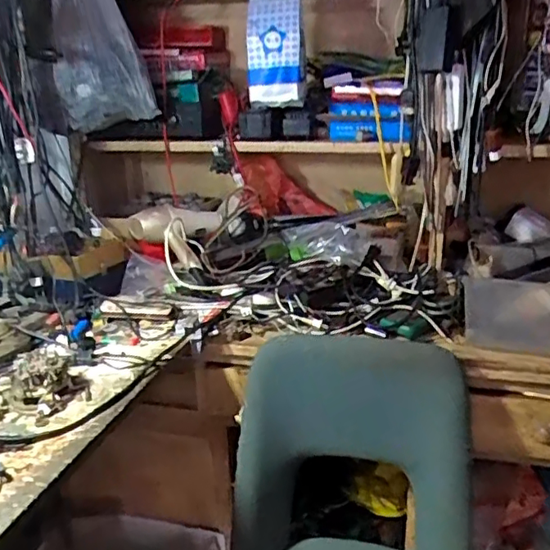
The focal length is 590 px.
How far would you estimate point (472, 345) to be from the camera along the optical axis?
1106mm

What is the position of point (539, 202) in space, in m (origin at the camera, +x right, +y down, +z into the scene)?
(0.685, -0.187, 1.499)

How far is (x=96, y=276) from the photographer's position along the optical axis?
4.643ft

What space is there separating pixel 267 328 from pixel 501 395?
1.542 feet

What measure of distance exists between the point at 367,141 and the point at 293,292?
1.454 feet

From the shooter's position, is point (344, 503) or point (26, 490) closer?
point (26, 490)

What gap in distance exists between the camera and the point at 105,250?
4.970 ft

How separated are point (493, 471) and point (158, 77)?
1.391 m

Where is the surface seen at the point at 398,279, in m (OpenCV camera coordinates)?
(0.276, 0.010, 1.306)

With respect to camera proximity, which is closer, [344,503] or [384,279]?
[384,279]

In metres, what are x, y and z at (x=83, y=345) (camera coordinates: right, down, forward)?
(-0.366, 0.136, 1.135)

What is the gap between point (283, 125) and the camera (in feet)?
4.686

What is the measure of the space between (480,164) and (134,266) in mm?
821

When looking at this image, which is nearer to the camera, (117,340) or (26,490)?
(26,490)

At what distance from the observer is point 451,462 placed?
1045 millimetres

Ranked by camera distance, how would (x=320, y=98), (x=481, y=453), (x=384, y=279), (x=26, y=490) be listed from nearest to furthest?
1. (x=26, y=490)
2. (x=481, y=453)
3. (x=384, y=279)
4. (x=320, y=98)

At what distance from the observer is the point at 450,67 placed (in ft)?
3.594

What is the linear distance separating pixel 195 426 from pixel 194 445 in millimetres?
54

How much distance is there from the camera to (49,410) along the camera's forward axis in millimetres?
911

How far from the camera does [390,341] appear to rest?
111.8 centimetres

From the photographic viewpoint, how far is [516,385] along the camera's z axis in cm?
105.1

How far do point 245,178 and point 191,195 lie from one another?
20.15 inches

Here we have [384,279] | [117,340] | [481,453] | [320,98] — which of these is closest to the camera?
[481,453]
